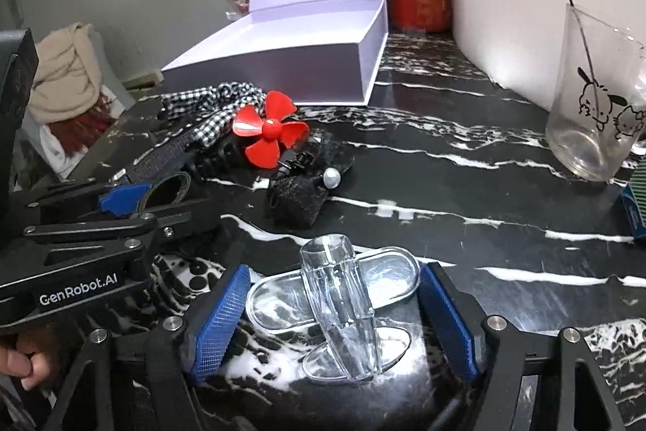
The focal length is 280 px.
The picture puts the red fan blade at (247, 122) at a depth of 0.187 m.
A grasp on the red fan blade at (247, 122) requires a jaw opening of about 0.021 m.
